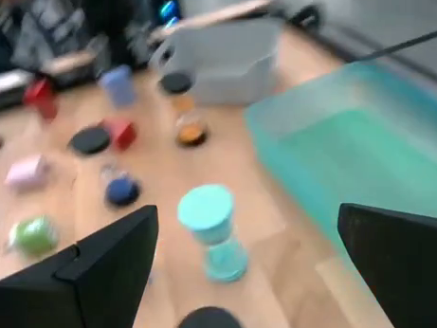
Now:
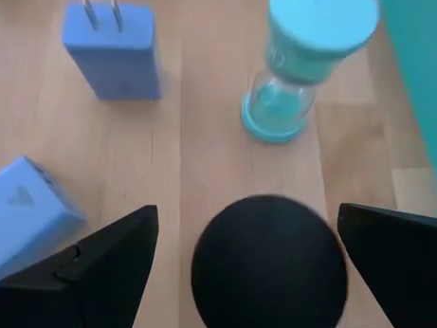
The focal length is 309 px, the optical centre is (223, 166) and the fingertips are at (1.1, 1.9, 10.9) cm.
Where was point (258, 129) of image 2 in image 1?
[220, 276]
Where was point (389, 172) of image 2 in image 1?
[314, 269]
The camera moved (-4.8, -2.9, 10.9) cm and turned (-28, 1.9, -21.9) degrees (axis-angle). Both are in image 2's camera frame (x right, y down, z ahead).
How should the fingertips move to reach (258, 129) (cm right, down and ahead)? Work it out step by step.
Same point in image 1: (220, 276)
Lens distortion: small
Corrected for the turn = (220, 276) rotated by (28, -1.9, 21.9) degrees = (199, 113)
Shift in x = 199 − 258 = -59 px
Pixels from centre = 199 − 223 = -24 px
Depth = (focal length × move right − pixels from centre × move ahead) / shift = (309 × (-4.8) − (-24) × 10.9) / (-59) = (-1483.2 − (-261.6)) / (-59) = -1221.6 / (-59) = 20.7 cm
Right of the camera = (x − centre x) × depth / focal length = (258 − 223) × 20.7 / 309 = 2.3 cm
Down from the camera = (y − centre y) × depth / focal length = (129 − 166) × 20.7 / 309 = -2.5 cm
Offset = (right, down, depth) − fingertips = (2.3, -2.5, 20.7) − (1.1, 1.9, 10.9) = (1.2, -4.4, 9.8) cm
Between the fingers? no
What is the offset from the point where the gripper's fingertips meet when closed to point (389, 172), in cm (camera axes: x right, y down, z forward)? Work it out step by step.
Same point in image 1: (314, 269)
Lens distortion: small
Corrected for the turn = (314, 269) rotated by (28, -1.9, 21.9) degrees = (284, 140)
Shift in x = 284 − 389 = -105 px
Pixels from centre = 284 − 223 = 61 px
Depth = (focal length × move right − pixels from centre × move ahead) / shift = (309 × (-4.8) − 61 × 10.9) / (-105) = (-1483.2 − 664.9) / (-105) = -2148.1 / (-105) = 20.5 cm
Right of the camera = (x − centre x) × depth / focal length = (389 − 223) × 20.5 / 309 = 11.0 cm
Down from the camera = (y − centre y) × depth / focal length = (172 − 166) × 20.5 / 309 = 0.4 cm
Offset = (right, down, depth) − fingertips = (11.0, 0.4, 20.5) − (1.1, 1.9, 10.9) = (9.9, -1.5, 9.6) cm
Between the fingers? no
